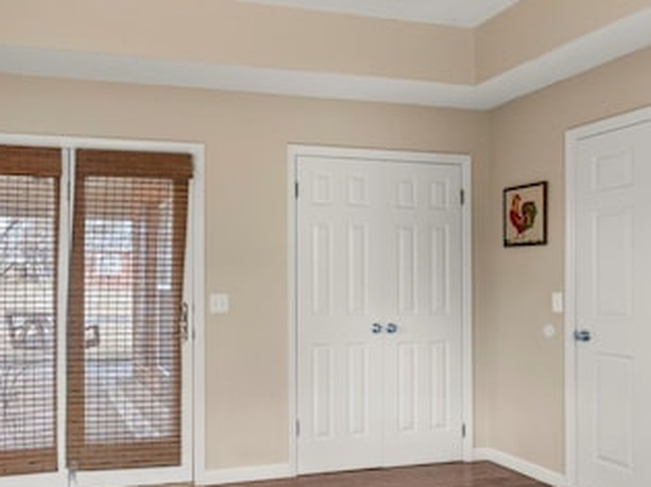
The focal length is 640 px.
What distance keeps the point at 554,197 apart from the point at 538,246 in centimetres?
31

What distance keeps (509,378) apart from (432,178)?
4.54 ft

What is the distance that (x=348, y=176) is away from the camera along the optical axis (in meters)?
4.17

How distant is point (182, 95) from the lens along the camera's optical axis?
372cm

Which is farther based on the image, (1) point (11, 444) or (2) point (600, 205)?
(2) point (600, 205)

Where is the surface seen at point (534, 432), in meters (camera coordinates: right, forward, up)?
(1.24, 4.15, -1.17)

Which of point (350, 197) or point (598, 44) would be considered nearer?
point (598, 44)

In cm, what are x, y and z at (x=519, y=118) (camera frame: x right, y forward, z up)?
(116, 437, 76)

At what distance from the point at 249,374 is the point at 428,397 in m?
1.28

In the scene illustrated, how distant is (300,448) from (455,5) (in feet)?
8.79

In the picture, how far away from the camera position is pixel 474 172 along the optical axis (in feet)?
15.0

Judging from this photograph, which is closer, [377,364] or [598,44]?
[598,44]

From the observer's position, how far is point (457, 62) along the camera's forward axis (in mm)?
4033

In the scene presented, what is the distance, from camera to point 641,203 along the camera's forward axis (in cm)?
358

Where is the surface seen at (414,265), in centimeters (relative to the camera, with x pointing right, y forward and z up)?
(54, 434, -15)

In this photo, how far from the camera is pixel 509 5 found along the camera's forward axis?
12.4 ft

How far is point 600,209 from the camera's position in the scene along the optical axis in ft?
12.5

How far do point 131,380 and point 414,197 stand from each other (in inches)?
85.1

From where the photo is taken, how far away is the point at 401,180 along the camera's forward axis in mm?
4333

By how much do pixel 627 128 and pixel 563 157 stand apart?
412 millimetres

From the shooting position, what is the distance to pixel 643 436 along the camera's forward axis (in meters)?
3.51
